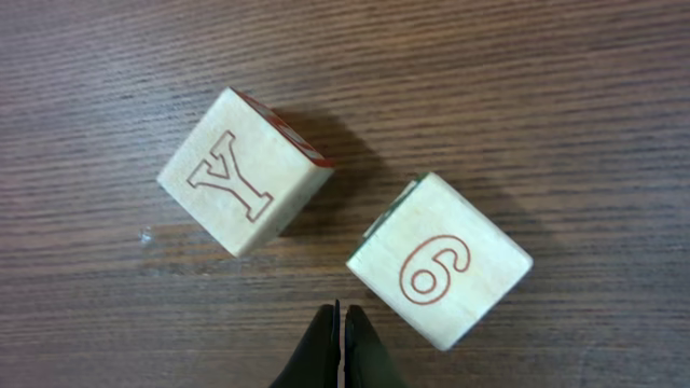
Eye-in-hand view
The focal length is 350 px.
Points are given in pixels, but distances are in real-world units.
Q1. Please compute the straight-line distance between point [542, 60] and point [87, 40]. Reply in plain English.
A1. About 0.149 m.

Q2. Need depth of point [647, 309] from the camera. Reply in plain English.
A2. Maybe 0.098 m.

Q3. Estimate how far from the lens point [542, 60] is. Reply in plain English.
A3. The camera is 0.099 m from point [542, 60].

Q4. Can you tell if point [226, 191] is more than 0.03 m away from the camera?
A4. yes

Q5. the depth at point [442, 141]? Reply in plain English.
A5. 0.105 m, roughly.

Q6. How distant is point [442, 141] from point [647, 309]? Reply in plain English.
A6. Straight line: 0.075 m.

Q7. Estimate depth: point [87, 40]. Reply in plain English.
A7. About 0.121 m.

